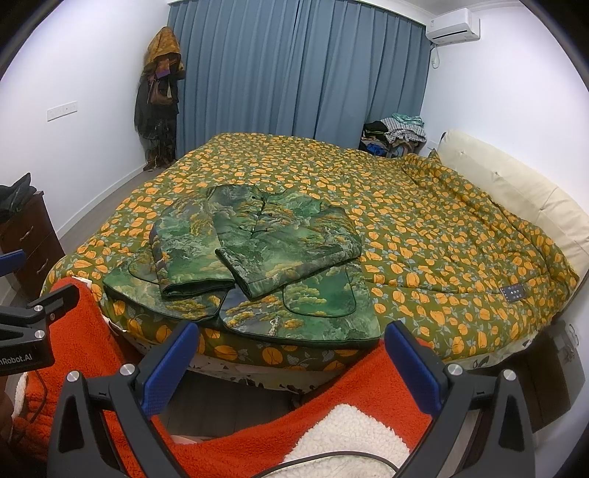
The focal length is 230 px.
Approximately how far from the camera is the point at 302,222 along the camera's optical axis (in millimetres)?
598

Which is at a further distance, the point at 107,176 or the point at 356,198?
the point at 107,176

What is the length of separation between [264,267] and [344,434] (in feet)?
1.077

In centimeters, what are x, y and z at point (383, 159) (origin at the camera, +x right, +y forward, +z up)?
(81.7, 170.6, 81.9)

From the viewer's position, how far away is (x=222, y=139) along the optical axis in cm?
145.1

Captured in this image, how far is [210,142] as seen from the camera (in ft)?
4.606

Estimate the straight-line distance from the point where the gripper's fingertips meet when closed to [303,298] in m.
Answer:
0.283

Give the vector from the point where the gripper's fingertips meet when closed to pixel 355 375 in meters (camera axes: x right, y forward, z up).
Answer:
(0.098, 0.162, -0.144)

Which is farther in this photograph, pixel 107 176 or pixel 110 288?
pixel 107 176

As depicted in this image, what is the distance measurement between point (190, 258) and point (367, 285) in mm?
391

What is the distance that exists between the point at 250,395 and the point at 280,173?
95.6cm

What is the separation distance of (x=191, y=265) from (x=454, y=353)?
0.613 m

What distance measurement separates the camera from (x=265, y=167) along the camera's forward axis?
106.7cm

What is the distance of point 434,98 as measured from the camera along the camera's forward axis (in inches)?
66.48

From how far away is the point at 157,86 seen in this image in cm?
148.6

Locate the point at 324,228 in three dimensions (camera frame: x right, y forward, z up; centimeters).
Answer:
(9.2, 57.4, 6.5)

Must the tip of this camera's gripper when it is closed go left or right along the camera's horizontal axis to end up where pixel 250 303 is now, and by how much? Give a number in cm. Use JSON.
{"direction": "left", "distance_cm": 6.9}

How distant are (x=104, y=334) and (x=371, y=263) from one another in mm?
624

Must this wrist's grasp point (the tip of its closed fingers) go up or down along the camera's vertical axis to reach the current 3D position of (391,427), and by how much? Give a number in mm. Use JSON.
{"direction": "down", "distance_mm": 161}

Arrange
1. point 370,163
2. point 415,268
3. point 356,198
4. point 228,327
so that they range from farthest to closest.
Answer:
point 370,163
point 356,198
point 415,268
point 228,327

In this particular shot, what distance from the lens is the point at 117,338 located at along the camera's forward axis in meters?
0.335

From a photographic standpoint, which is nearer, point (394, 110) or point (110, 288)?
point (110, 288)

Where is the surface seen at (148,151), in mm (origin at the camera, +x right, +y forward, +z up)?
(-1672, 2109, 1222)

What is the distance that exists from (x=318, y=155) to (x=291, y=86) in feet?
4.275

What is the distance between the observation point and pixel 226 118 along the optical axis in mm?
2210

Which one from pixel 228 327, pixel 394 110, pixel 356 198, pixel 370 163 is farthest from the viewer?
pixel 394 110

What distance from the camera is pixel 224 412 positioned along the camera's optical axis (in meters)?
0.626
